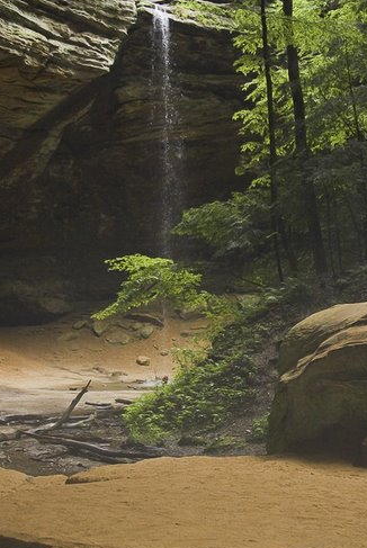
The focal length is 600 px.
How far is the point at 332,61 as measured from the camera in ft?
33.2

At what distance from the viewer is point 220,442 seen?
26.1ft

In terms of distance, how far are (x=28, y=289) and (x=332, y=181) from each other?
43.5 feet

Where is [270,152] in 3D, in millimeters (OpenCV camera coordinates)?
(1514, -2109, 10420)

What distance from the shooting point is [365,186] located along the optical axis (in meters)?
9.49

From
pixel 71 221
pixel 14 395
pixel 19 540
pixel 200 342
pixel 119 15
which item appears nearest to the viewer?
pixel 19 540

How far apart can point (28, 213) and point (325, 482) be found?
54.1ft

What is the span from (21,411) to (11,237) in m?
10.6

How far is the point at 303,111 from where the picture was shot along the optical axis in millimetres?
10275

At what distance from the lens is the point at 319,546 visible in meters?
3.86

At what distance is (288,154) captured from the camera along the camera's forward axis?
33.1 feet

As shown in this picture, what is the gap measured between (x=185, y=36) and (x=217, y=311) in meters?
9.74

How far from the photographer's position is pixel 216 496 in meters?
4.93

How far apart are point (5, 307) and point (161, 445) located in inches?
508

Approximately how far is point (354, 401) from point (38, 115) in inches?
477

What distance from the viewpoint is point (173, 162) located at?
19450 millimetres

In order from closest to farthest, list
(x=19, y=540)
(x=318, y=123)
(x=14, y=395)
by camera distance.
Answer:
(x=19, y=540)
(x=318, y=123)
(x=14, y=395)

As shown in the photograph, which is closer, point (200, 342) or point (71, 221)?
point (200, 342)

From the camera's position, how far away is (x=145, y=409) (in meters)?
9.73

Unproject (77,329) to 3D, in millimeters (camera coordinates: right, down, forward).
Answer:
(-3345, 1735, 19200)

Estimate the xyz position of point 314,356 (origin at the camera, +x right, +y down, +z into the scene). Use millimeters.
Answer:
(1417, 888, 6500)

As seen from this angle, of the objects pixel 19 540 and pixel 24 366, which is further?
pixel 24 366
